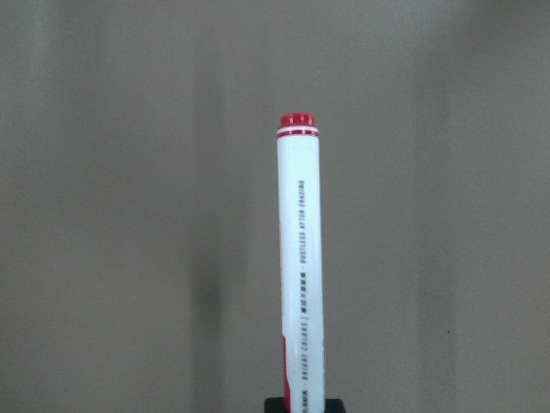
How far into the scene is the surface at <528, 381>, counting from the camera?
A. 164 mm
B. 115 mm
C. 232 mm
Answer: C
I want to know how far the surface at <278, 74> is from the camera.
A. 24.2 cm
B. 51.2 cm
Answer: A
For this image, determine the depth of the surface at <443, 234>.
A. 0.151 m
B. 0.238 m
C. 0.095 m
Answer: B
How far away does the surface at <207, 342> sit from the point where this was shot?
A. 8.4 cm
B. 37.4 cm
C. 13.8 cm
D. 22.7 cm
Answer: D
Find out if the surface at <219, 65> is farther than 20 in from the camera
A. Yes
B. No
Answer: B
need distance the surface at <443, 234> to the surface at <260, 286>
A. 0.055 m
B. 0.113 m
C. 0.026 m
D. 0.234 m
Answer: B
